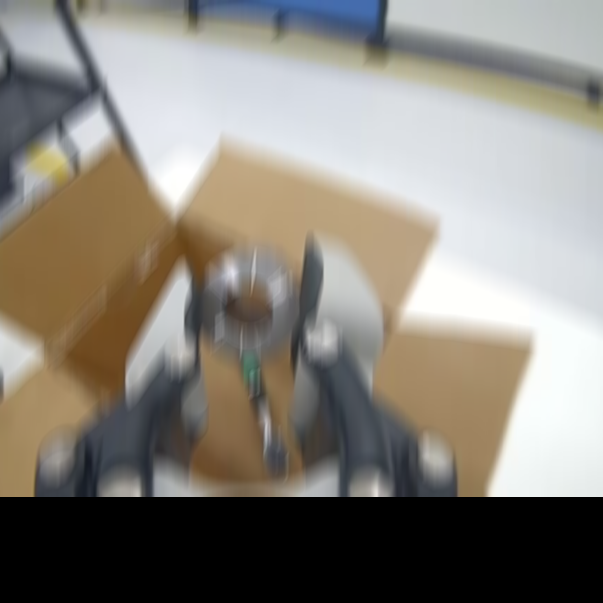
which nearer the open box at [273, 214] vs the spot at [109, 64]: The open box at [273, 214]
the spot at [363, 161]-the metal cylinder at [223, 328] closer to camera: The metal cylinder at [223, 328]
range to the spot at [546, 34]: 178 cm
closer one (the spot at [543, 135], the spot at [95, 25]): The spot at [543, 135]
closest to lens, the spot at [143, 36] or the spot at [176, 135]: The spot at [176, 135]
